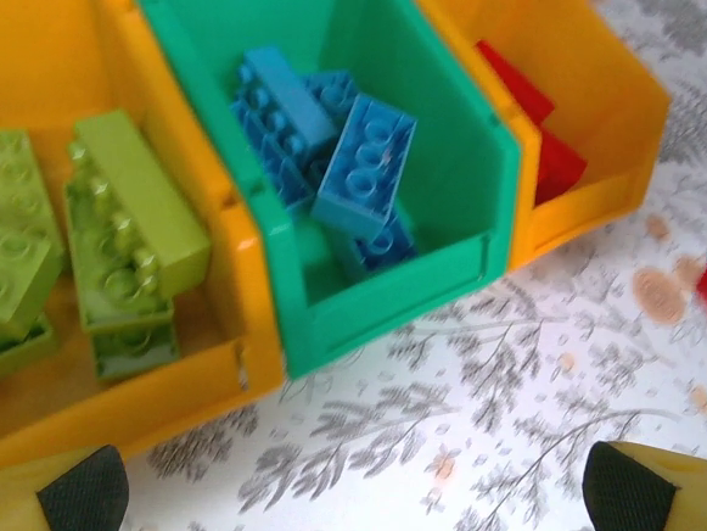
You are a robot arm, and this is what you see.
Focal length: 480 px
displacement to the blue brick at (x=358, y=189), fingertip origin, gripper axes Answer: right by 0.4 cm / up by 2.2 cm / forward by 13.7 cm
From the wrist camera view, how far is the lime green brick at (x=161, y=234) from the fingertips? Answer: 10.7 cm
